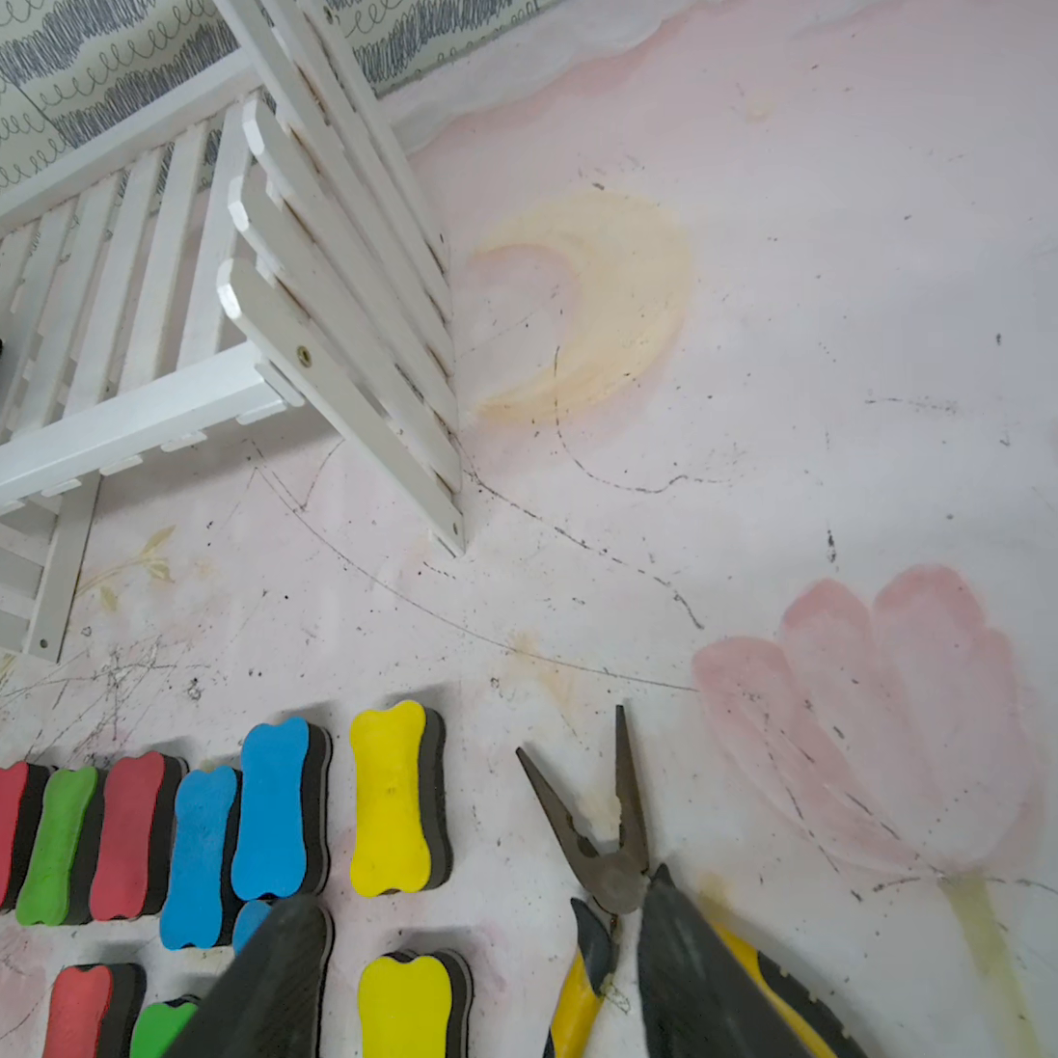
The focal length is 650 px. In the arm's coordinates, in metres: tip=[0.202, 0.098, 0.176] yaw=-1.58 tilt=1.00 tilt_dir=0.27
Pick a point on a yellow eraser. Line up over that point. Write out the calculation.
Yellow eraser: at (405, 1045)
Spot straight below the gripper: (654, 928)
Error right in the image ≈ -0.089 m
Error up in the image ≈ -0.037 m
Image right, in the arm's axes = (cos(yaw), sin(yaw)) = (cos(-1.58), sin(-1.58)) = (-0.009, -1.000)
Image up, in the arm's axes = (-sin(yaw), cos(yaw)) = (1.000, -0.009)
Move = error right × image right + error up × image up = -0.089 × (-0.009, -1.000) + (-0.037) × (1.000, -0.009) = (-0.036, 0.089) m
Target = tip + move = (0.202, 0.098) + (-0.036, 0.089) = (0.166, 0.187) m
Distance to move = √((-0.036)² + 0.089²) = 0.096 m
Lined up before moving (within 0.02 m)? 0.096 ≥ 0.02, so no
